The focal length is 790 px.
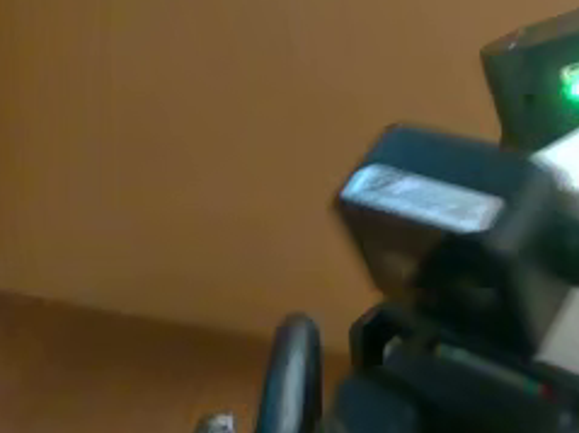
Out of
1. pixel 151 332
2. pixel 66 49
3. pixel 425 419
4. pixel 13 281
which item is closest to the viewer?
pixel 425 419

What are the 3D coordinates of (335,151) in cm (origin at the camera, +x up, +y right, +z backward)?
(6.9, 4.8, -82.2)

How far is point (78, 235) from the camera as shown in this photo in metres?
0.935

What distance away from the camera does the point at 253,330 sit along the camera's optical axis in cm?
93.0

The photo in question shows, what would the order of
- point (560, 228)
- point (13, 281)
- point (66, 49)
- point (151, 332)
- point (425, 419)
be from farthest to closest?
point (13, 281) → point (151, 332) → point (66, 49) → point (425, 419) → point (560, 228)

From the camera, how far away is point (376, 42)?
0.768 metres

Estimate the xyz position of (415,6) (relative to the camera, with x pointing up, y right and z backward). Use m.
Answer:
(0.202, 0.120, -0.746)

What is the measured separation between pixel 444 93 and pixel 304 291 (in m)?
0.276

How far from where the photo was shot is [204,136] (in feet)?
2.786

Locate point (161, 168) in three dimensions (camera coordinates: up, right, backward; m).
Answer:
(0.055, -0.143, -0.875)

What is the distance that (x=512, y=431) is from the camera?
0.170 metres

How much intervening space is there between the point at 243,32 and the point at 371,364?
630 mm

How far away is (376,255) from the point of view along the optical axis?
173 millimetres

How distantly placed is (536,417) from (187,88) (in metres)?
0.703

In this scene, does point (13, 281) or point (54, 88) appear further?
point (13, 281)

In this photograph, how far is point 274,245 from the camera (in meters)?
0.881

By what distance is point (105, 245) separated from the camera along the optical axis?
0.932 metres

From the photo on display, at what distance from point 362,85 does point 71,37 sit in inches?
12.56

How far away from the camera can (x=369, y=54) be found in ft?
2.540

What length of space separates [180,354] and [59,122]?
0.295m

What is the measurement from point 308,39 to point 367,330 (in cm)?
60.4

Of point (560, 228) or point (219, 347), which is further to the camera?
point (219, 347)

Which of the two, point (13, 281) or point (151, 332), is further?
point (13, 281)
